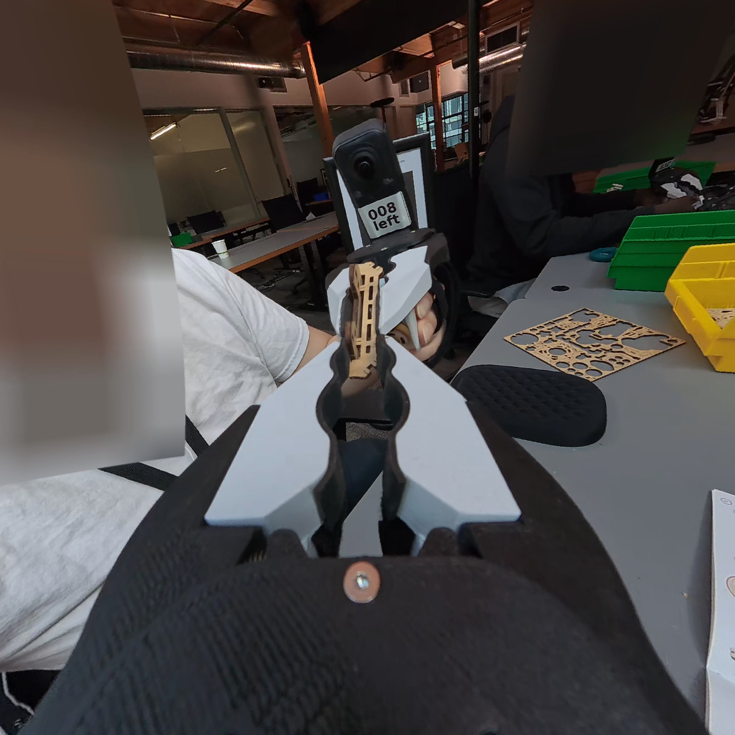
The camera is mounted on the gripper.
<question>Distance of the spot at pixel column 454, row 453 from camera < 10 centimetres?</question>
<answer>yes</answer>
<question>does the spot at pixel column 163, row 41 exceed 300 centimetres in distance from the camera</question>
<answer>yes</answer>
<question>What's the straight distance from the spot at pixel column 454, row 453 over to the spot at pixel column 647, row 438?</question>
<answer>around 38.1 centimetres</answer>
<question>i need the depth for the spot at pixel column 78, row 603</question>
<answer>around 23.8 centimetres</answer>
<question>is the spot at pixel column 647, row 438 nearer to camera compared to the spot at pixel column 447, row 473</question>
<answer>no</answer>
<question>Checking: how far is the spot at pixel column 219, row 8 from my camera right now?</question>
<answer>around 398.9 centimetres</answer>
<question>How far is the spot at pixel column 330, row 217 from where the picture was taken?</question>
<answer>around 298.8 centimetres</answer>
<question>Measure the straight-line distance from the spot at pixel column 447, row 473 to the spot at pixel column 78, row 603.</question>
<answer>around 33.3 centimetres</answer>
